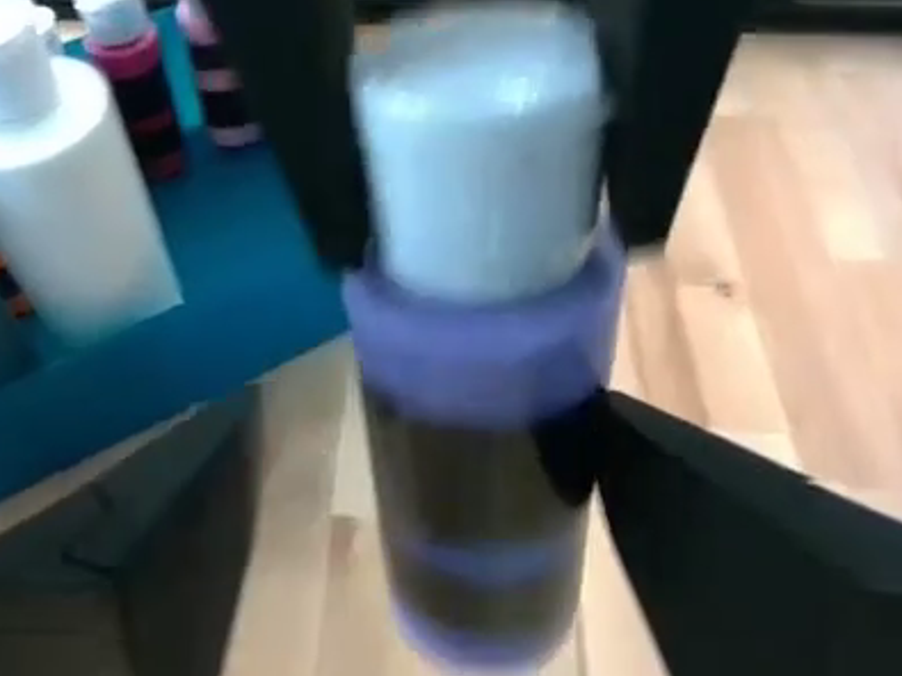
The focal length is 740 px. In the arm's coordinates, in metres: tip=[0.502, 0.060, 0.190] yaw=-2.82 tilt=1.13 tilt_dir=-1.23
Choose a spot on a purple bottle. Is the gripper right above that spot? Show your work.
Purple bottle: at (487, 327)
Where the gripper would land: (428, 419)
Offset right in the image ≈ 0.004 m
Offset up in the image ≈ -0.014 m (as if seen from straight overhead; perspective puts the point's pixel above the landing spot)
Image right, in the arm's axes = (cos(yaw), sin(yaw)) = (cos(-2.82), sin(-2.82)) = (-0.949, -0.316)
Image up, in the arm's axes = (-sin(yaw), cos(yaw)) = (0.316, -0.949)
Move = offset right × image right + offset up × image up = 0.004 × (-0.949, -0.316) + (-0.014) × (0.316, -0.949) = (-0.008, 0.012) m
Target = tip + move = (0.502, 0.060) + (-0.008, 0.012) = (0.494, 0.072) m
Length of the move = √((-0.008)² + 0.012²) = 0.014 m
Lined up (within 0.02 m)? 0.014 < 0.02, so yes
